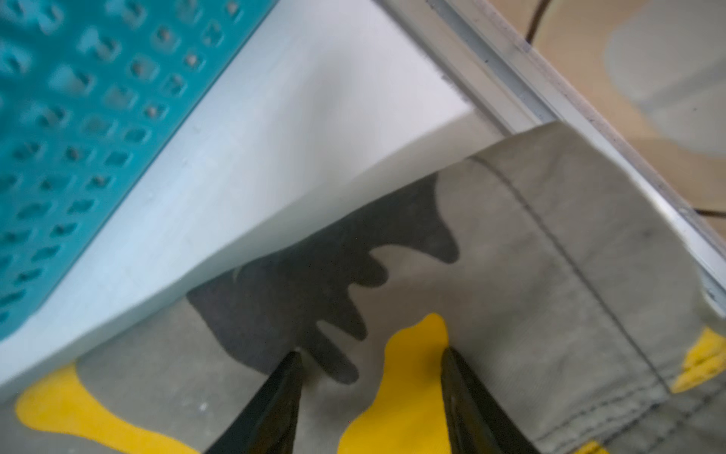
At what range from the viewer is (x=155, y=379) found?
105mm

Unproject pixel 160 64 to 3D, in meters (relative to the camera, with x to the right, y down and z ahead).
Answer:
(-0.066, -0.046, 0.081)

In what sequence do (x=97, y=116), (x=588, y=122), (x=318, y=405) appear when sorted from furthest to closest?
(x=588, y=122)
(x=318, y=405)
(x=97, y=116)

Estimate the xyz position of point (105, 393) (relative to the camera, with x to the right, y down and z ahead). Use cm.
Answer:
(-10.9, 6.6, 10.5)

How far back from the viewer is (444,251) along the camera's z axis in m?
0.096

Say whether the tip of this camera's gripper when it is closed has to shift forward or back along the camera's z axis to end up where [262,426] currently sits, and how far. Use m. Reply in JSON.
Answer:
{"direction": "back", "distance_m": 0.033}

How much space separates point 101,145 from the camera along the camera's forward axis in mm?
82

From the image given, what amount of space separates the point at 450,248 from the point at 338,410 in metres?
0.073

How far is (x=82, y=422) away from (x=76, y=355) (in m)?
0.025

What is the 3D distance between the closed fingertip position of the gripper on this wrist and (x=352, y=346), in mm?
9

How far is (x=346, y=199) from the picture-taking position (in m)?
0.102

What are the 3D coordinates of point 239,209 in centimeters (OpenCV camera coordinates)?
(-5.4, -0.5, 10.5)

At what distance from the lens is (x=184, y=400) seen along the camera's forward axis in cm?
10.4

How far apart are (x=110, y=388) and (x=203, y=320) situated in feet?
0.155

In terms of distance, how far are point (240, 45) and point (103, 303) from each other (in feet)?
0.382

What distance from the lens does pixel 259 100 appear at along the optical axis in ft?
0.346

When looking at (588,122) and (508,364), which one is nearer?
(508,364)

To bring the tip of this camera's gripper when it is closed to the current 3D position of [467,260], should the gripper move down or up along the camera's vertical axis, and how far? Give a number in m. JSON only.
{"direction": "up", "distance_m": 0.037}

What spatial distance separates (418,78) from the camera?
101mm

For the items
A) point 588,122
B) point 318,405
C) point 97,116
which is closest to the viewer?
point 97,116

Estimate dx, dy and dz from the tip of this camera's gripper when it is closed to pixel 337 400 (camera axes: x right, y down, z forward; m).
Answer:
(-0.011, 0.015, 0.005)

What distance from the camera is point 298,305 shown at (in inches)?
3.97

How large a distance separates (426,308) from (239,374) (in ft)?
0.263

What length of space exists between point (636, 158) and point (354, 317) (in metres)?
0.170

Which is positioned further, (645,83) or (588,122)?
(588,122)

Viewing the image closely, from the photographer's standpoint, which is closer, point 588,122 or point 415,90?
point 415,90

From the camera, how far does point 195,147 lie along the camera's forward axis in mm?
107
